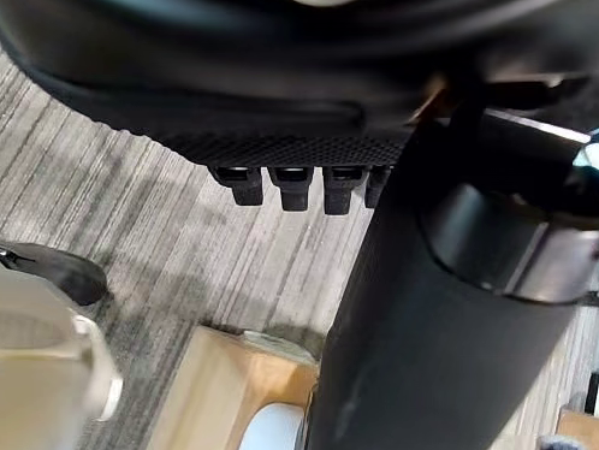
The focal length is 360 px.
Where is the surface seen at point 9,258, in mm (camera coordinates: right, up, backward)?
(-335, -39, -439)

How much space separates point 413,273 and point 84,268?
505 millimetres

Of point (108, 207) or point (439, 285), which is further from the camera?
point (108, 207)

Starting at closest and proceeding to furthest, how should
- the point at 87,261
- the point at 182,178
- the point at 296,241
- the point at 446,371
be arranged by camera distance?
the point at 446,371 → the point at 87,261 → the point at 182,178 → the point at 296,241

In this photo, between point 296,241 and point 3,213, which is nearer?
point 3,213

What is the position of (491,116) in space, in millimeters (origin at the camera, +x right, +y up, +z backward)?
(30, 17, -57)

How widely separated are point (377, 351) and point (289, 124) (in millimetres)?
49

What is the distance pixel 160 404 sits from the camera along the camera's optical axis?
536 millimetres

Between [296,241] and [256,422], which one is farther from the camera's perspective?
[296,241]

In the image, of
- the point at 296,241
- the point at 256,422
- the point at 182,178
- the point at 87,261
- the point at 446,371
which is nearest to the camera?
the point at 446,371

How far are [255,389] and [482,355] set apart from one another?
1.375 feet

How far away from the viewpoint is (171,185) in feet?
1.801

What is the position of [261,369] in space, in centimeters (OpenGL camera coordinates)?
(-4.6, -17.9, -44.2)

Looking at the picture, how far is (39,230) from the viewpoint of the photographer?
1.525 ft

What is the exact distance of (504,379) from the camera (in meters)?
0.069

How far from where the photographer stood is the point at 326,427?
0.089 meters

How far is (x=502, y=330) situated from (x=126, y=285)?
53.2 cm

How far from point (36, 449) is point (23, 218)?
0.407 m

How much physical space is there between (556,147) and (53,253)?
53.7 cm

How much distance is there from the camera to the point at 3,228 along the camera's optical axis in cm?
44.7

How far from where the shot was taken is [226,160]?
0.101m

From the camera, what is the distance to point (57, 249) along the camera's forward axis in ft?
1.552

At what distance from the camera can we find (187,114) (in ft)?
0.218
